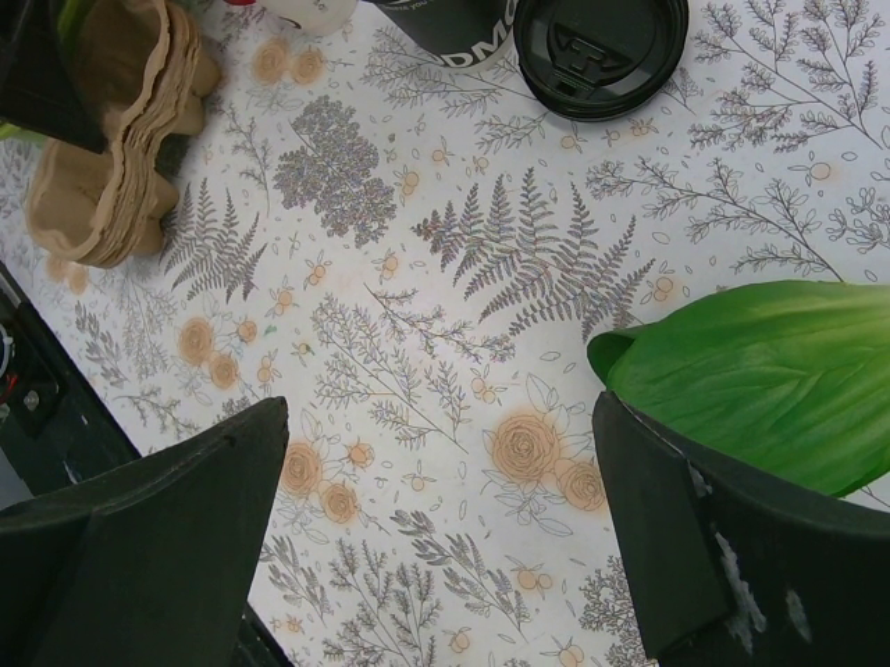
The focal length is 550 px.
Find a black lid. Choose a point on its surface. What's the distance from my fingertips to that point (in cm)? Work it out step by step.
Where the fingertips would meet: at (440, 409), depth ≈ 14.9 cm
Black lid: at (594, 56), depth ≈ 30.2 cm
Forward = object depth - fingertip depth = 30.2 - 14.9 = 15.3 cm
Right of the fingertips ≈ 8.4 cm
Down from the fingertips ≈ -17.7 cm
Distance = sqrt(forward^2 + right^2 + down^2) = sqrt(15.3^2 + 8.4^2 + (-17.7)^2) = 24.9 cm
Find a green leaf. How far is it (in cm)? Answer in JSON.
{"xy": [771, 374], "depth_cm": 22.4}
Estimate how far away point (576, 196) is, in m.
0.33
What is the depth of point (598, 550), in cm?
30.9
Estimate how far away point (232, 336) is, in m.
0.44
